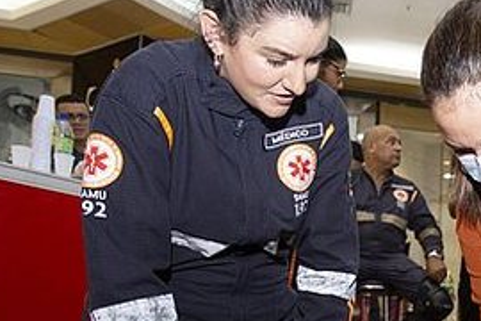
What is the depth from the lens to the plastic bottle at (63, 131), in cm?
337.9
